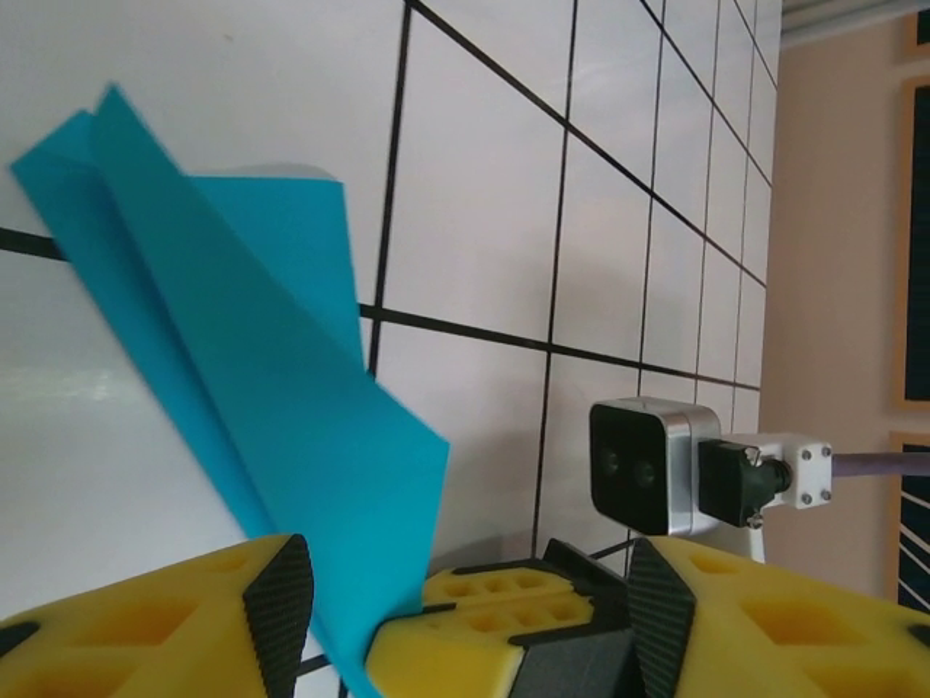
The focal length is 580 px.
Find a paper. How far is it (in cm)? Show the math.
Position in the image: (218, 277)
Edge pixels: (119, 92), (426, 568)
Apparent size = √((426 - 119)² + (568 - 92)²) = 566 px
Real size ≈ 13.4 cm
Depth = focal length · real size / apparent size = 580 · 13.4 / 566 = 13.7 cm
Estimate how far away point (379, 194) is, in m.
0.173
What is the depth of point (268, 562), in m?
0.079
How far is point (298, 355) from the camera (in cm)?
13.6
